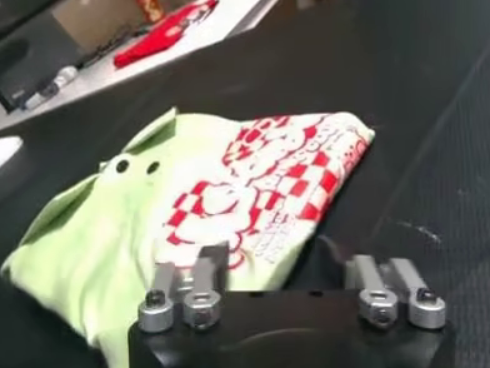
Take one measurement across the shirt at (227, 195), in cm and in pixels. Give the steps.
True span: about 23.8 cm
Opposite edges: (65, 321), (334, 113)
Span in pixels = sqrt((334 - 65)^2 + (321 - 113)^2) = 340 px
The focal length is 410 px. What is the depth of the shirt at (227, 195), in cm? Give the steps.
Distance from the camera = focal length * true span / span in pixels = 410 * 23.8 / 340 = 28.7 cm
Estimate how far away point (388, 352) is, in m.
0.136
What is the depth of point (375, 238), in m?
0.228
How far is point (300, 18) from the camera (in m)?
0.600
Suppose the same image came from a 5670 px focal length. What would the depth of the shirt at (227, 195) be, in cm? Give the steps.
Distance from the camera = focal length * true span / span in pixels = 5670 * 23.8 / 340 = 396.9 cm
